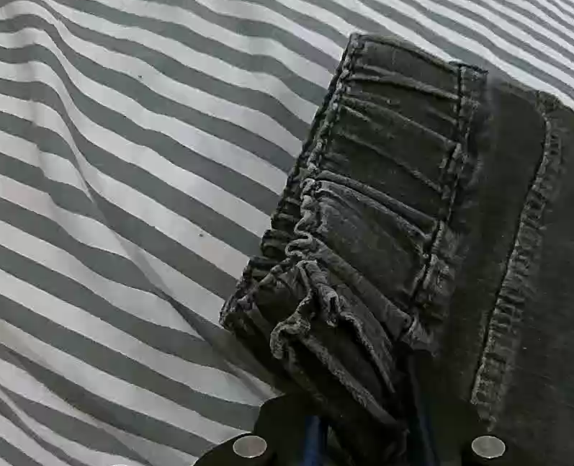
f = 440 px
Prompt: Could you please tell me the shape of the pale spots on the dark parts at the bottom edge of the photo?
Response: They are rounded ovals.

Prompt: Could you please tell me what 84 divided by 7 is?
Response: It is 12.

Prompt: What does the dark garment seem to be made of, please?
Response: It seems to be made of faded black denim.

Prompt: How far back from the lens is the spot near column 383, row 190 (mm)? Number only.
Response: 125

Prompt: How far does the camera sit from pixel column 490, row 253 (mm)? Number only.
Response: 122

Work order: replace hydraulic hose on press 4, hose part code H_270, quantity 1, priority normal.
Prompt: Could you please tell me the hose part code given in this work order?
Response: H_270

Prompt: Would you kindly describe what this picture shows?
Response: A dark, gathered piece of clothing with visible stitching lies on striped fabric, with the dark tips of a gripper at the bottom edge.

